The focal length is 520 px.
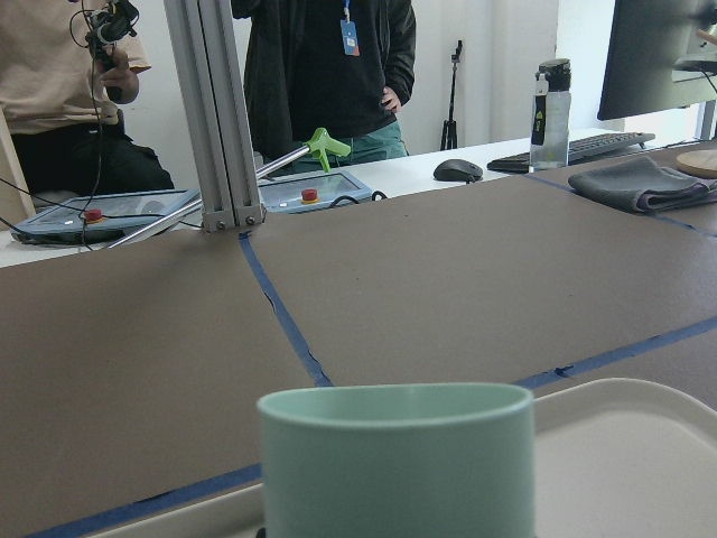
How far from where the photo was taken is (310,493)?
4.54 inches

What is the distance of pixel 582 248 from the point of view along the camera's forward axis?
1.573ft

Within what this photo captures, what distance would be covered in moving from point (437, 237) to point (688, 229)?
0.791 ft

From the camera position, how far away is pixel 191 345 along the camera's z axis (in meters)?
0.368

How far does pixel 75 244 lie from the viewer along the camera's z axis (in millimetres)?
929

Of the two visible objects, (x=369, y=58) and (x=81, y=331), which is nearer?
(x=81, y=331)

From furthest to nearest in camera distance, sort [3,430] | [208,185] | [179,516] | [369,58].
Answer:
[369,58] > [208,185] > [3,430] > [179,516]

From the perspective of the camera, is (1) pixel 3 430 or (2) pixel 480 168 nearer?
(1) pixel 3 430

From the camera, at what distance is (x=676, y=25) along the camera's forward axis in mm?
925

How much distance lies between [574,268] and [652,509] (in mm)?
256

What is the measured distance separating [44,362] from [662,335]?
16.40 inches

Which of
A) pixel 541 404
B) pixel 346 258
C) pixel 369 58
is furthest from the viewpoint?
pixel 369 58

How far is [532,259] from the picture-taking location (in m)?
0.463

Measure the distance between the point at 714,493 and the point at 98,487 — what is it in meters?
0.277

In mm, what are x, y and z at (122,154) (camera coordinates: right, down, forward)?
(-625, -312, 1375)

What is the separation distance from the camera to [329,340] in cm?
36.2

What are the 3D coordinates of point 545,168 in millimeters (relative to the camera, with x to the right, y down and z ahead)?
(352, -196, 988)

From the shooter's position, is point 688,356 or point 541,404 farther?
point 688,356

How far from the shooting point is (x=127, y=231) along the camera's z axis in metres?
0.931

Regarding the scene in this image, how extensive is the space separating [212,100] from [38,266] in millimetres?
250

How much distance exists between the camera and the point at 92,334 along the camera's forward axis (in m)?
0.395

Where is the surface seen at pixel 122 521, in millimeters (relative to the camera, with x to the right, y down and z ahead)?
(-105, 111, 230)

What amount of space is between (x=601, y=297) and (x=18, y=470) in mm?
385
